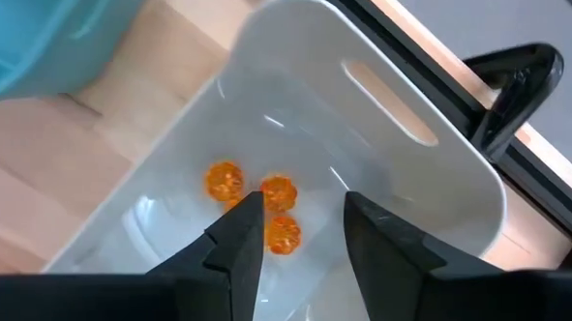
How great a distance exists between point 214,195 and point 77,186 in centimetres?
8.0

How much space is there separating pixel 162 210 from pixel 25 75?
0.339ft

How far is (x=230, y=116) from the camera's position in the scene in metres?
0.189

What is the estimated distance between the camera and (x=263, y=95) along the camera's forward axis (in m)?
0.189

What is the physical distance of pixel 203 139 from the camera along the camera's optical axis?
0.187 meters

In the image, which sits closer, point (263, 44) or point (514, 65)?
point (263, 44)

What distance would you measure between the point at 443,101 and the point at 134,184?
197mm

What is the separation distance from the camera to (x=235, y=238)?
7.1 centimetres

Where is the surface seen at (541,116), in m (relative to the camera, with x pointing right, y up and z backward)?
(0.556, 0.096, -0.685)

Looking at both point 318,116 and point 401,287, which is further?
point 318,116

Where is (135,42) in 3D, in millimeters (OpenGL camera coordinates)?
(-87, 69, -178)

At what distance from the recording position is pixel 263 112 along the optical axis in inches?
7.50

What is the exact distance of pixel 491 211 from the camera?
138 mm

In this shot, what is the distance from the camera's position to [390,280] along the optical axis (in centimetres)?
7.4

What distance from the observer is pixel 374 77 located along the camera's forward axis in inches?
5.74

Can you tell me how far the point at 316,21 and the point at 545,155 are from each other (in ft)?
0.681

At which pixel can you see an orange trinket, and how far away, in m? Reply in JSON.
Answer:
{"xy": [281, 232], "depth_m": 0.192}

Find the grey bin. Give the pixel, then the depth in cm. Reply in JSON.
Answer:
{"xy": [429, 191], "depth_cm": 16.8}

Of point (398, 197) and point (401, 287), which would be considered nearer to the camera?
point (401, 287)
